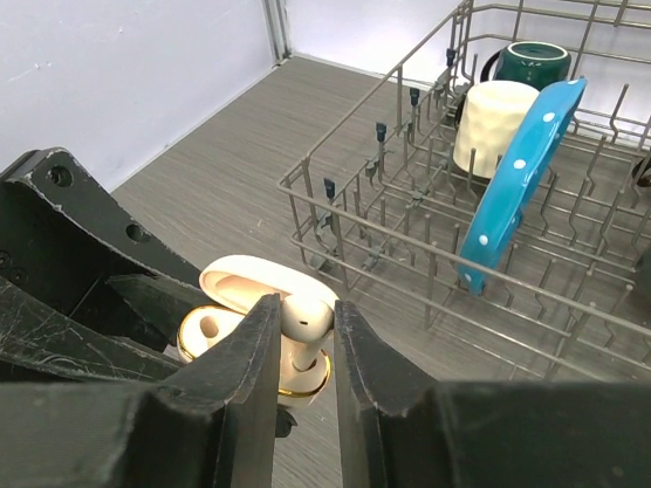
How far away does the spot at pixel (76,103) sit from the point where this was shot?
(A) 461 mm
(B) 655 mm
B
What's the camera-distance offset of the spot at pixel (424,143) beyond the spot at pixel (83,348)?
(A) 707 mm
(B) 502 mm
B
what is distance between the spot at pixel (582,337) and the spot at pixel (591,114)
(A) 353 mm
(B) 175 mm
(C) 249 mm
A
